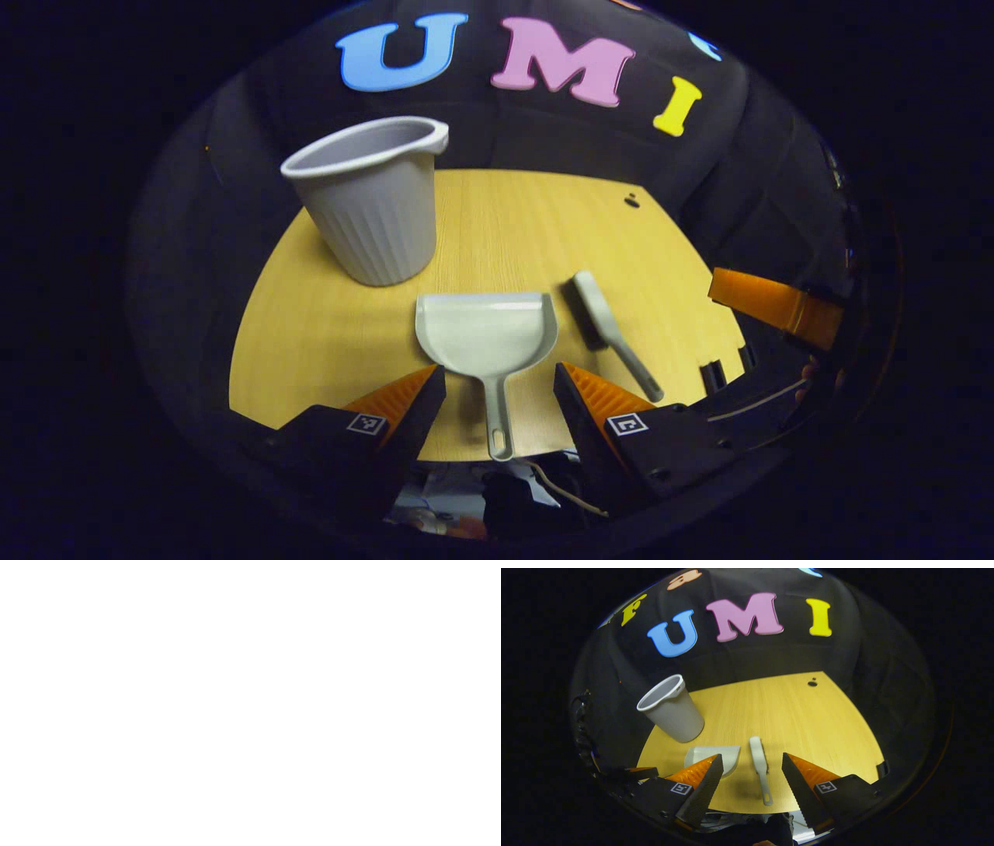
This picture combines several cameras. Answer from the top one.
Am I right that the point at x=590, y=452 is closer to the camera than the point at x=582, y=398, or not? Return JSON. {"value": true}
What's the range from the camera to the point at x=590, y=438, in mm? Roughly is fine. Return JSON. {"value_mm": 77}
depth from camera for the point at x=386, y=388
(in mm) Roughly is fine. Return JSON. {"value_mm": 98}
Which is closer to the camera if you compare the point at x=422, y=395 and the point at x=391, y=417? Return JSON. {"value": "point at x=391, y=417"}
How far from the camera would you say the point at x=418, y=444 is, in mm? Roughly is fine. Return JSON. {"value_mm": 80}
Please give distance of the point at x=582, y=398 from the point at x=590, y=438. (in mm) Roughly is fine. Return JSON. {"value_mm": 24}
